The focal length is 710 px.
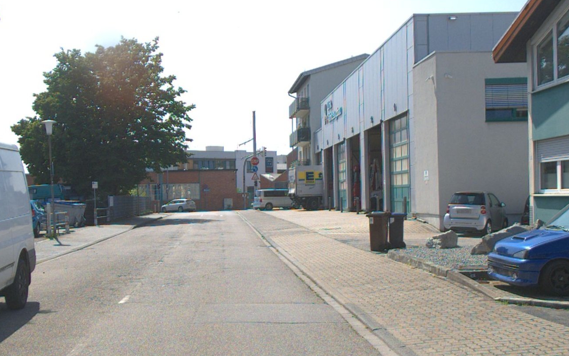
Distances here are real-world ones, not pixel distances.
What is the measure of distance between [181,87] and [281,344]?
47386 mm

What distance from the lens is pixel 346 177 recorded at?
4912cm

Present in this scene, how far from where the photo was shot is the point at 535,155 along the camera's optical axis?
20.2 m

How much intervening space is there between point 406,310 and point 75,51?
43.4 meters

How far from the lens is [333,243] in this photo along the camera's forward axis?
20.3 m

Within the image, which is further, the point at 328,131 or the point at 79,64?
the point at 328,131

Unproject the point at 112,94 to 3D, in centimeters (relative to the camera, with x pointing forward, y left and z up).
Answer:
(5029, 1224, 568)

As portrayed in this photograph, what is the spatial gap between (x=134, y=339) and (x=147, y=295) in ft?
11.5

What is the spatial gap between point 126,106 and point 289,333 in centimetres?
4304

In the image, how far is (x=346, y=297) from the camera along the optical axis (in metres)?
10.7

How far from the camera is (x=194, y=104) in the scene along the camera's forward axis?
178ft

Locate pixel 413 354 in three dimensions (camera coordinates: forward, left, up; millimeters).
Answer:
(6945, -1253, -1630)

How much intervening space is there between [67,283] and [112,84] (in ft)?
128

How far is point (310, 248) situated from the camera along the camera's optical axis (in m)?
19.6

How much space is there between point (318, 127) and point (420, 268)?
49.7 metres

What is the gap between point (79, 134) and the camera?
47.4 metres

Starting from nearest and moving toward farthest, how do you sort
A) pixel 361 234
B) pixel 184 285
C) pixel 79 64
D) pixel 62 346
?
pixel 62 346 < pixel 184 285 < pixel 361 234 < pixel 79 64

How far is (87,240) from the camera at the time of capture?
88.4 ft

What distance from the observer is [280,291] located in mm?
11671

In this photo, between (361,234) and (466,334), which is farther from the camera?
(361,234)

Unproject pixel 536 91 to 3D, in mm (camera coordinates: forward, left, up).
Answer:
(20038, -6890, 2257)

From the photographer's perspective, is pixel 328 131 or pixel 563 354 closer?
pixel 563 354

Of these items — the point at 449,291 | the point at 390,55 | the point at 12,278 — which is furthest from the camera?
the point at 390,55
